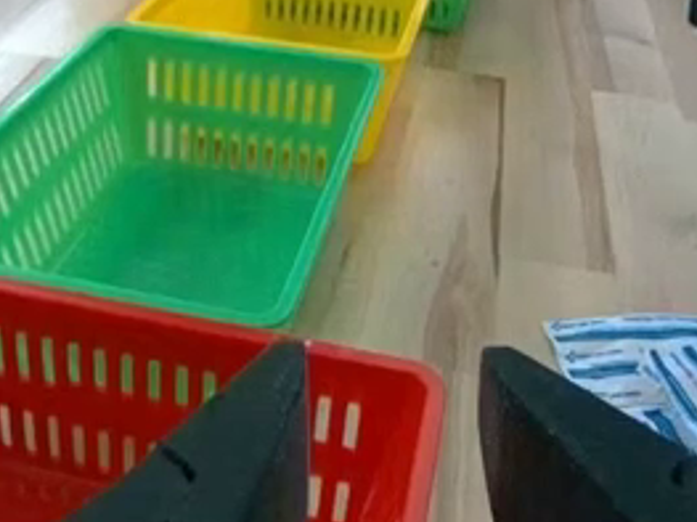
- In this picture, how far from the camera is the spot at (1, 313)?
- about 22.7 cm
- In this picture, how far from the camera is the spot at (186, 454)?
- about 7.5 cm
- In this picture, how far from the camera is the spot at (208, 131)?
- about 37.5 cm
